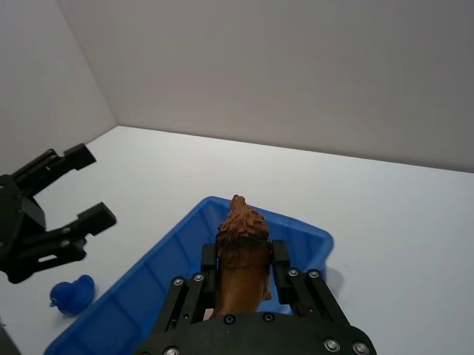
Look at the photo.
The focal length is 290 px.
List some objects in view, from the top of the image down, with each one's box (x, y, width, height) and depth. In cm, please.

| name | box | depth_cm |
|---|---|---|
| blue plastic bin | [45, 197, 288, 158] | 31.1 |
| blue rubber duck | [50, 274, 46, 43] | 35.9 |

